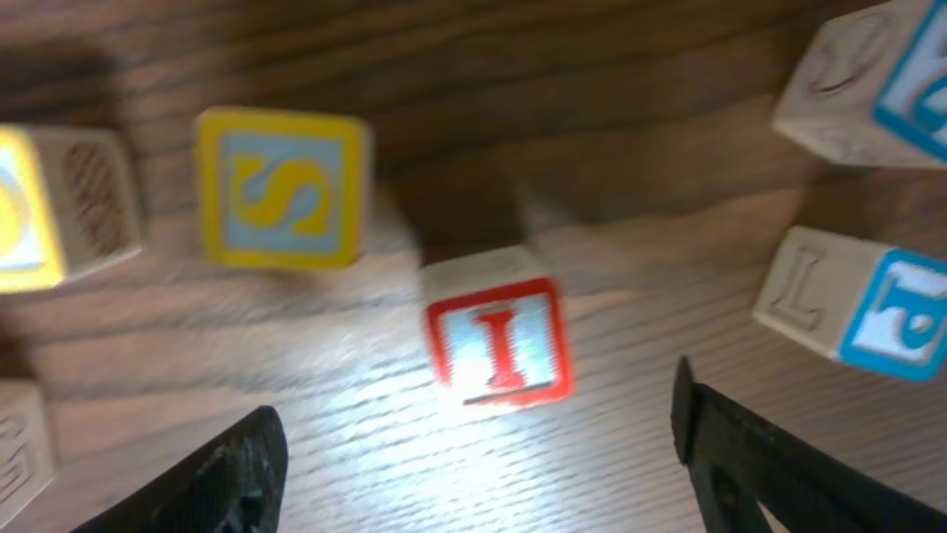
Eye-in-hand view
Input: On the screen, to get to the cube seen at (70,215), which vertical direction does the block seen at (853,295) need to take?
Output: up
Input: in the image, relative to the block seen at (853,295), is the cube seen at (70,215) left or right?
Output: left
